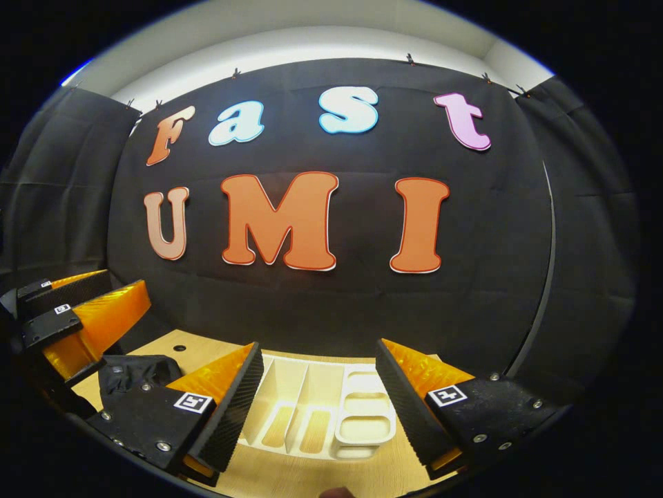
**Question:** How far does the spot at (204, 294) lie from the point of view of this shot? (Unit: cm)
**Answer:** 65 centimeters

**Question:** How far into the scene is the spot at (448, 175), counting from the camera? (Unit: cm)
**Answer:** 51 centimeters

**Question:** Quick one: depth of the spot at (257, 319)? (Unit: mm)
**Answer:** 650 millimeters

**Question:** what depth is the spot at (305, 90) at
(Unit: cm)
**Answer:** 51 centimeters

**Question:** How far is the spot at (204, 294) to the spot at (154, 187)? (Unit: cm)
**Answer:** 50 centimeters

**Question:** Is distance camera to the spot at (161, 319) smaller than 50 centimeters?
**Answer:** No

